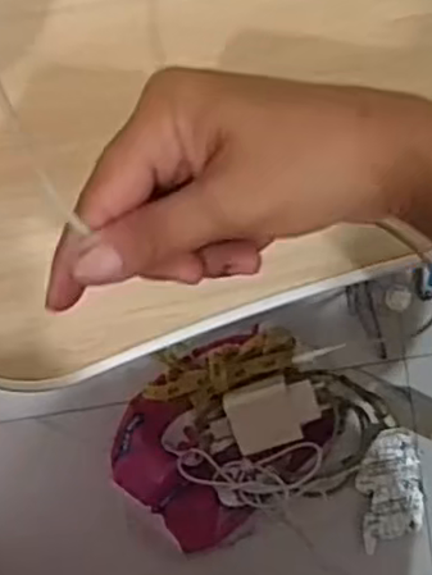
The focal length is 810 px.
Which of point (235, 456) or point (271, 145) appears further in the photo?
point (235, 456)

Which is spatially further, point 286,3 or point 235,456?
point 235,456

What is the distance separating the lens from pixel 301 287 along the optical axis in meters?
0.405

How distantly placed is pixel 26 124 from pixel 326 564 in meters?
0.417

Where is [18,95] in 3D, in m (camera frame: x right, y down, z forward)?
(-0.093, -0.089, 0.408)

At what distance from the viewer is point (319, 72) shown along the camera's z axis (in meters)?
0.397

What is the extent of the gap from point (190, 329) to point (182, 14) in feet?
0.486

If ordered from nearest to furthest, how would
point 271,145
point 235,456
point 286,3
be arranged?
point 271,145 → point 286,3 → point 235,456

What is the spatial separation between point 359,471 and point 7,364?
0.332m

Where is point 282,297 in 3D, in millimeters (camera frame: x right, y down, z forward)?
(34, 6, 407)

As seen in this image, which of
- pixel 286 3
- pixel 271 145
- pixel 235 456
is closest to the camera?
pixel 271 145

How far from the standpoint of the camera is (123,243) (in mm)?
275

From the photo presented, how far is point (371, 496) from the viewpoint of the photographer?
0.627m

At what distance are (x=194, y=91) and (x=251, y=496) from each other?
0.425 metres

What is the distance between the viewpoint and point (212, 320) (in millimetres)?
410

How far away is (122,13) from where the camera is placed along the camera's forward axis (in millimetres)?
408

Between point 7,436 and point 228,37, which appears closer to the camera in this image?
point 228,37

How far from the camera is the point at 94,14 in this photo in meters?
0.409

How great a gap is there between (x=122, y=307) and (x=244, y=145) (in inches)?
6.40

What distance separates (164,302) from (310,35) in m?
0.144

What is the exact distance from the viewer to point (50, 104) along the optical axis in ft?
1.337

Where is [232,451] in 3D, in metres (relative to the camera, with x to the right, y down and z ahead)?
(0.013, 0.130, 0.629)

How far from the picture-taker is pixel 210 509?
2.081ft
